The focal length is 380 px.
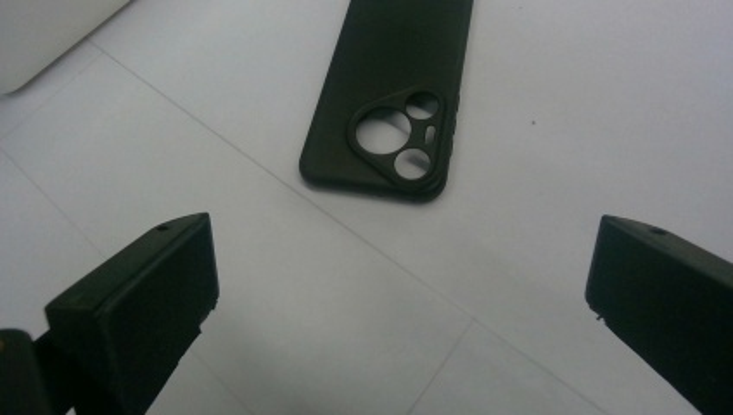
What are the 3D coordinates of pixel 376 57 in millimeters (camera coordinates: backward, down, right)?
(-221, -88, 6)

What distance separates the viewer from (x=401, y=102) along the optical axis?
0.204 metres

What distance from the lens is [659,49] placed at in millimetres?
208

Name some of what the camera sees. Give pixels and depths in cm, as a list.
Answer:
- case [389,78]: 21.4 cm

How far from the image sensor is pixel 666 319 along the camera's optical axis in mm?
73

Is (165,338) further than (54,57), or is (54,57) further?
(54,57)

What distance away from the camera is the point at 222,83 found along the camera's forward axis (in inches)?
9.52

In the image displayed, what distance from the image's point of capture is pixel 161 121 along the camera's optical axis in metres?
0.237

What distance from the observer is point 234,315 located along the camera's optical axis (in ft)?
0.602

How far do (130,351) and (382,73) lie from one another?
0.191 metres

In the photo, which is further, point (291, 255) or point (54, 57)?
point (54, 57)

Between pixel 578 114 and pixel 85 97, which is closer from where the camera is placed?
pixel 578 114

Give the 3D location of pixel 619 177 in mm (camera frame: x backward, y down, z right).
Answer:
(-183, -15, 125)

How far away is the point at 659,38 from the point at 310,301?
24.0 cm

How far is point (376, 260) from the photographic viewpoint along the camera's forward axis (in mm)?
184

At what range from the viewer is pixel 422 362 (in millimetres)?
164

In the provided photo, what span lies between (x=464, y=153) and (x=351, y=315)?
102mm

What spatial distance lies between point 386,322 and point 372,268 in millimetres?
26
